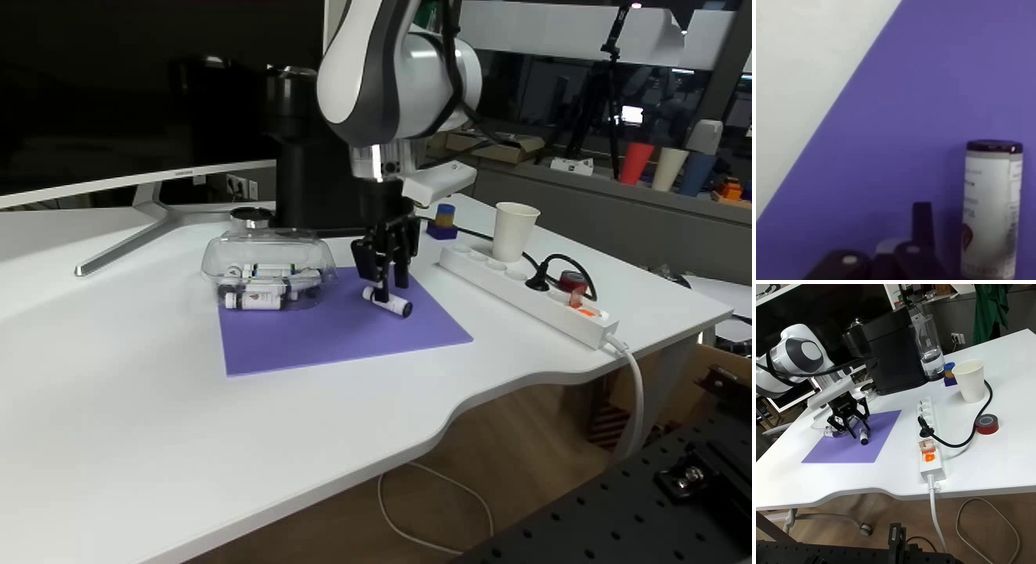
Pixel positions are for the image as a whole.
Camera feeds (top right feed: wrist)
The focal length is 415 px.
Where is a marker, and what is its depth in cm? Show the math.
Position in the image: (991, 214)
Edges: (963, 228), (1017, 231)
Apparent size = sqrt((1017 - 963)^2 + (231 - 228)^2) = 54 px
True size ≈ 2.4 cm
Distance = focal length * true size / apparent size = 415 * 2.4 / 54 = 18.4 cm
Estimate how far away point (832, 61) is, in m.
0.187
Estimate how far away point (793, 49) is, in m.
0.188
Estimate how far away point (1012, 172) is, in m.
0.176
